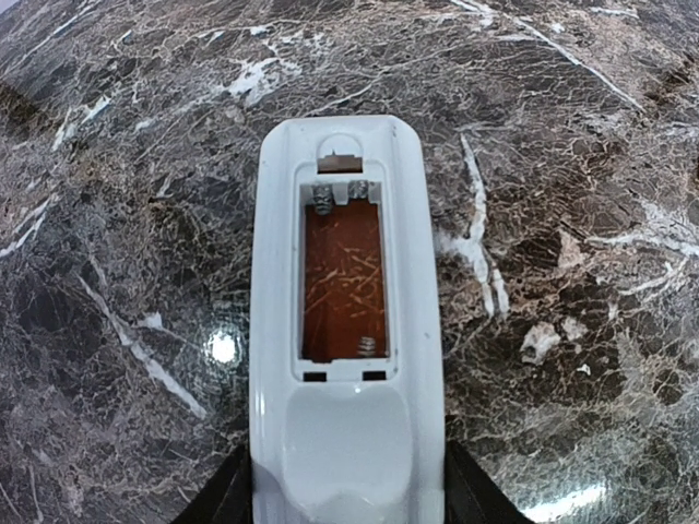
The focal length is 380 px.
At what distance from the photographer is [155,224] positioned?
5.56 inches

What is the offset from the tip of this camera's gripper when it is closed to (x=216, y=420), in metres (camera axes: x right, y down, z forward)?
(-0.047, 0.003, 0.030)

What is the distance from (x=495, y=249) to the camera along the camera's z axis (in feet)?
0.417

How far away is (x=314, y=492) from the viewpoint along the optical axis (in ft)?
0.244

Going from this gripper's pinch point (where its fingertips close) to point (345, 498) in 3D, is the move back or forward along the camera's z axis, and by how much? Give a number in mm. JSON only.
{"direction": "back", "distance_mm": 19}

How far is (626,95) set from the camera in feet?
0.448

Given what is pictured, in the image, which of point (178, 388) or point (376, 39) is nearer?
point (178, 388)

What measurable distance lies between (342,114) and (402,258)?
0.079 metres

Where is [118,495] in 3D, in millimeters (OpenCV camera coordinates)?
(-94, 98, 118)

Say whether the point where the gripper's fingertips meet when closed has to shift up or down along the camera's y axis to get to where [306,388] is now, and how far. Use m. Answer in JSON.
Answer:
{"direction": "up", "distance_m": 0.025}

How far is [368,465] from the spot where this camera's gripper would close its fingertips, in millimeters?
19

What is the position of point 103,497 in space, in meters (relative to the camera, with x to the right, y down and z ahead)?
(-0.103, 0.102, 0.118)

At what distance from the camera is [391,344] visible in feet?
0.288

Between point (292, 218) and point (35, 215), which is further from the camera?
point (35, 215)

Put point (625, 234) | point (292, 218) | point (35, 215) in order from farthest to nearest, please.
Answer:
point (35, 215), point (625, 234), point (292, 218)

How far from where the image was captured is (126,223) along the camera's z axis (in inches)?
5.63

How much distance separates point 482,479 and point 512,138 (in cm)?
12.5

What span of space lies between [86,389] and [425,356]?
0.456ft

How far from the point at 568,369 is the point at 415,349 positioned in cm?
7.2

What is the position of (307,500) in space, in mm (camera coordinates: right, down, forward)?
(-8, 54, 74)

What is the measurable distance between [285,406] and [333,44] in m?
0.153

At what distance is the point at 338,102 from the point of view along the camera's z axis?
5.73 inches

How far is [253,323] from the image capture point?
93mm

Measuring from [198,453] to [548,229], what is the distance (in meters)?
0.156

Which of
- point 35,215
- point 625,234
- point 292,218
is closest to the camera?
point 292,218

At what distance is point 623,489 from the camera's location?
0.331 ft
